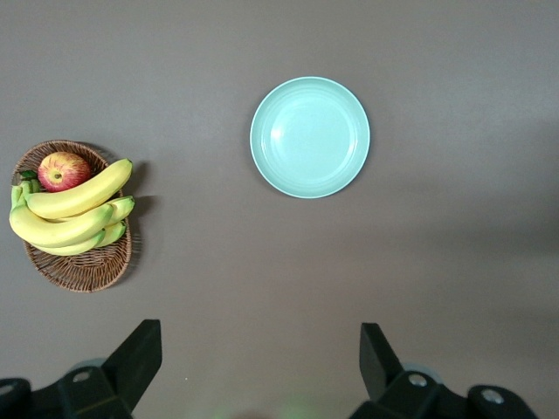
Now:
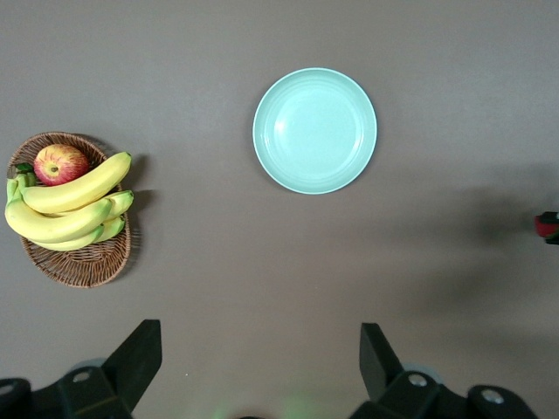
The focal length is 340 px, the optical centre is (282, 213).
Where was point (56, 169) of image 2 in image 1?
[59, 176]
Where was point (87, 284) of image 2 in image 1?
[89, 288]
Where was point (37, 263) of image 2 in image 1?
[40, 268]
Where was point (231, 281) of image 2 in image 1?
[229, 285]
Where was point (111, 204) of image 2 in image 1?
[112, 209]
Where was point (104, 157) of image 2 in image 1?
[106, 164]
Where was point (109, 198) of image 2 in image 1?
[111, 204]
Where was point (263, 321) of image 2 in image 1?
[261, 324]
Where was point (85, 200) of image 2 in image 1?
[87, 205]
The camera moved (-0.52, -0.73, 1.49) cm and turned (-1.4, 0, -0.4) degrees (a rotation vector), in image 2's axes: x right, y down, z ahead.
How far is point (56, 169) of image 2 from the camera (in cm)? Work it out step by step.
In image 1: (59, 176)
Lens distortion: small
With the camera's turn undone = (59, 176) rotated by (1.4, 0, 0.4) degrees = (59, 166)
Disparity in x = 59 - 56 = 3 px, too small to triangulate
Depth: about 53.1 cm
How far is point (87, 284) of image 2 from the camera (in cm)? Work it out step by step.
In image 1: (89, 288)
Lens distortion: small
With the camera's turn undone = (89, 288) rotated by (1.4, 0, 0.4) degrees = (89, 278)
Disparity in y = 278 - 284 = -6 px, too small to triangulate
Depth: about 61.4 cm
